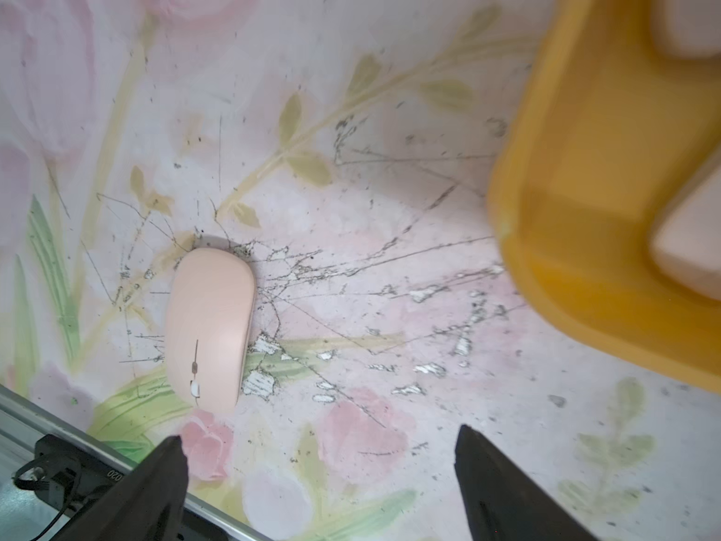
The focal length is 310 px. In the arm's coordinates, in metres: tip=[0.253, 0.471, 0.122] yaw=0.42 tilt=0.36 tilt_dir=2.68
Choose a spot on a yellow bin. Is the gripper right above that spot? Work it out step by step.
Yellow bin: pixel (625, 115)
Spot straight below the gripper: (360, 329)
Error right in the picture ≈ 0.116 m
Error up in the picture ≈ 0.108 m
Picture right, in the arm's axes = (cos(yaw), sin(yaw)) = (cos(0.42), sin(0.42)) = (0.913, 0.408)
Picture up, in the arm's axes = (-sin(yaw), cos(yaw)) = (-0.408, 0.913)
Move = error right × picture right + error up × picture up = 0.116 × (0.913, 0.408) + 0.108 × (-0.408, 0.913) = (0.062, 0.146) m
New position = tip + move = (0.253, 0.471) + (0.062, 0.146) = (0.315, 0.617) m
Distance to move = √(0.062² + 0.146²) = 0.159 m
Lined up (within 0.02 m)? 0.159 ≥ 0.02, so no
